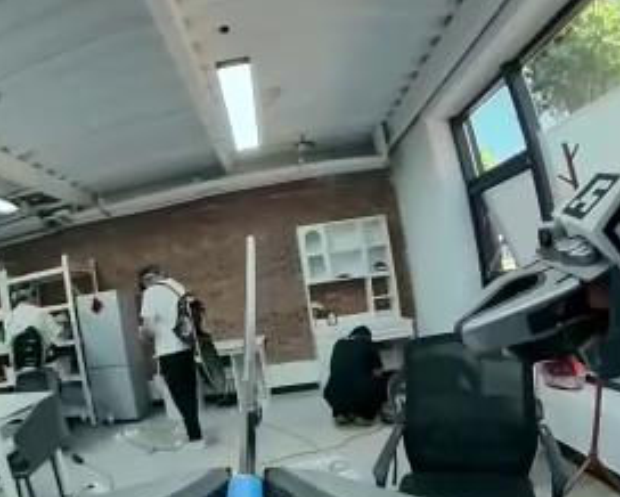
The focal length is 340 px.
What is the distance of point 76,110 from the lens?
11.314ft

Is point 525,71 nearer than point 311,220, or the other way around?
point 525,71

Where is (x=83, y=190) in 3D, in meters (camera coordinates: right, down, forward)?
(-4.184, -1.230, 5.589)

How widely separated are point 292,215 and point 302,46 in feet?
10.323

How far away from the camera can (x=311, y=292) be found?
236.57 inches

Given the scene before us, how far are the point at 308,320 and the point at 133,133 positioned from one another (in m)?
4.212

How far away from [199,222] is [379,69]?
12.735 feet

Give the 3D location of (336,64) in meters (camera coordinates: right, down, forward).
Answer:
(0.362, -2.221, 4.046)

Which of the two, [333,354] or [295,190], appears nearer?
[333,354]

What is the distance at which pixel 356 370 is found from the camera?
13.556 feet

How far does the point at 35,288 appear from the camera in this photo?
17.717 feet

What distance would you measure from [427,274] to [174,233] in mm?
4515

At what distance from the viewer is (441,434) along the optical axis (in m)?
1.722

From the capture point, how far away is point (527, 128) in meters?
3.486

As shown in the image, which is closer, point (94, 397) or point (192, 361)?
point (192, 361)

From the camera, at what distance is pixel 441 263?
5.202 m

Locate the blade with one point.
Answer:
(249, 322)

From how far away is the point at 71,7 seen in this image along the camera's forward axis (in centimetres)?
212.7
